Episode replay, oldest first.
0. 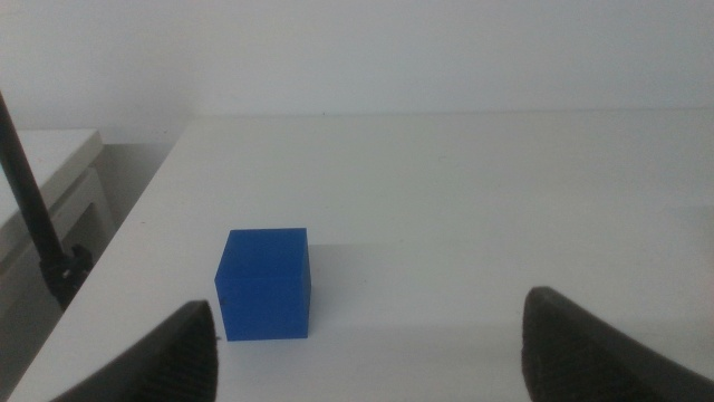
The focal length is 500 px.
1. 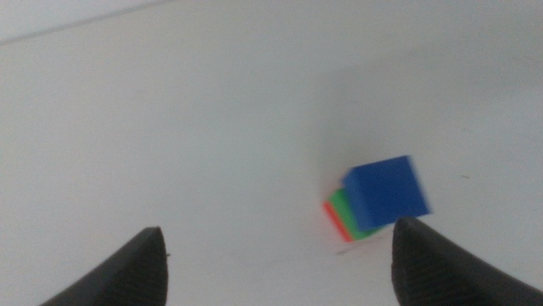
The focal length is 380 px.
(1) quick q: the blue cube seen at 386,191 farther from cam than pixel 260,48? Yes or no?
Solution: no
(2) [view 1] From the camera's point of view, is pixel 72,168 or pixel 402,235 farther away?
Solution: pixel 72,168
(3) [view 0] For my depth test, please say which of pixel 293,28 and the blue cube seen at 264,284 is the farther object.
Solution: pixel 293,28
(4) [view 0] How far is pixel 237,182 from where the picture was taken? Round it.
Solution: ~50 centimetres
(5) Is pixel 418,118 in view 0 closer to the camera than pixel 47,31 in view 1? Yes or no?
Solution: no
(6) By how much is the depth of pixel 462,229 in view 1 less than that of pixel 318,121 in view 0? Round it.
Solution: 19 centimetres
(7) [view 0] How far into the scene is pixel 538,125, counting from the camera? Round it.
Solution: ~59 centimetres
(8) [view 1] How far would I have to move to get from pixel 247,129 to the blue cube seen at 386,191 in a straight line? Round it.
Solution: ~21 centimetres
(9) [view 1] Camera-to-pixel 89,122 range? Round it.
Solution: ~48 centimetres
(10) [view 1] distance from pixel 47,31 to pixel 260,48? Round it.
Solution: ~28 centimetres
